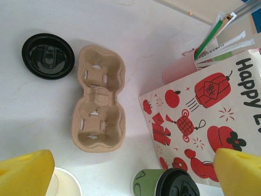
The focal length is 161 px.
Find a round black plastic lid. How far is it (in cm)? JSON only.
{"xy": [48, 56], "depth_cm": 31.4}
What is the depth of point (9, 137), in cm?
25.8
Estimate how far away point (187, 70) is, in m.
0.41
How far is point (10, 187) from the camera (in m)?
0.06
